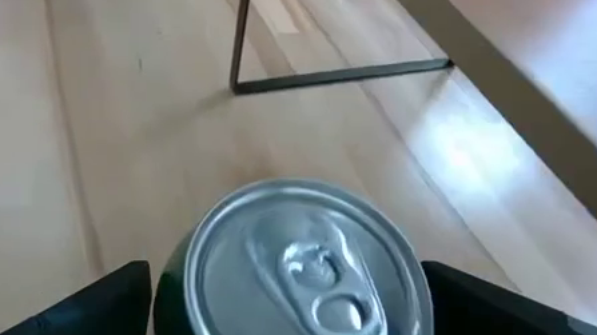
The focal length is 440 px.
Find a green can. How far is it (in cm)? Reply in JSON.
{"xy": [289, 306], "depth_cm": 8.4}
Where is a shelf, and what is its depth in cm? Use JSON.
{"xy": [577, 147], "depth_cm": 9.8}
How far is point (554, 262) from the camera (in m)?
0.257
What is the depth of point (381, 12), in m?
0.396
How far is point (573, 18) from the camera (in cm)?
12.6
